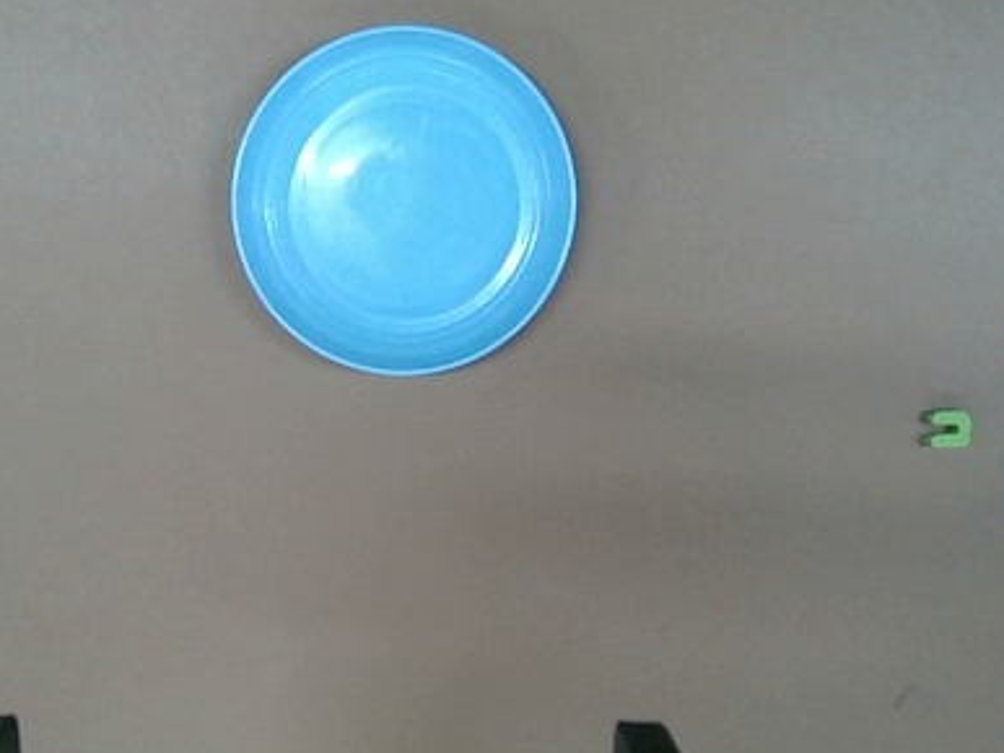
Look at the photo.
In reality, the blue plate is 197 mm wide.
